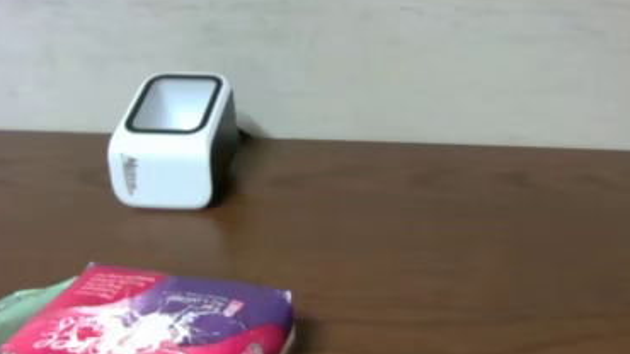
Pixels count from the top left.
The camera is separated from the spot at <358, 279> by 38.5 cm.
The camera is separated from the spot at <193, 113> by 51.8 cm.
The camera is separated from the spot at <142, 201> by 49.5 cm.
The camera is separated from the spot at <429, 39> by 55.1 cm.
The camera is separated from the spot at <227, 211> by 48.8 cm.
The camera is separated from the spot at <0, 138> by 66.8 cm.
